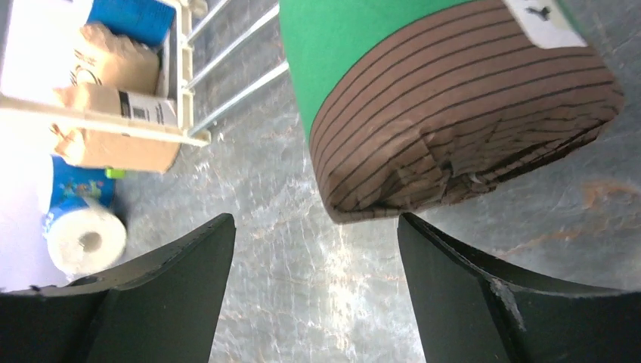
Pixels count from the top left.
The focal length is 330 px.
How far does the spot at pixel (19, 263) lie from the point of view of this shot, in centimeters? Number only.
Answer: 68.0
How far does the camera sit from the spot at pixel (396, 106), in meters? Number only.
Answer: 0.092
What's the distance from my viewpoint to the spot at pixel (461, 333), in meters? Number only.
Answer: 0.086
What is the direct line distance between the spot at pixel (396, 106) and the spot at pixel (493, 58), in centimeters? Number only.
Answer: 2.7
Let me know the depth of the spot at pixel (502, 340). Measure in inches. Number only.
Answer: 2.6
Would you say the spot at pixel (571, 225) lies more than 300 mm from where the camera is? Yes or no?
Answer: No.
